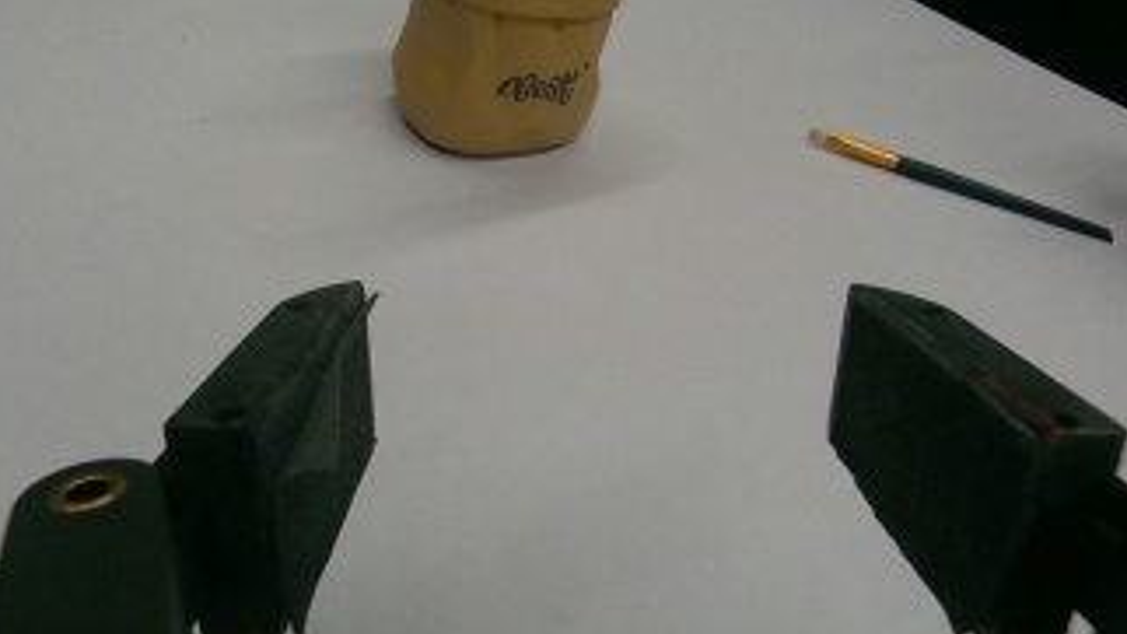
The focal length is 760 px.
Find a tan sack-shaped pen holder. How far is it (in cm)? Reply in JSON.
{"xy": [498, 47], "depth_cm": 27.3}
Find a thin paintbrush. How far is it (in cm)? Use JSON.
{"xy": [834, 141], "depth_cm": 37.2}
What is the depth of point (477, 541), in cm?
18.4
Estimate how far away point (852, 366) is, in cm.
9.6
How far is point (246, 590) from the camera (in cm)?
6.9
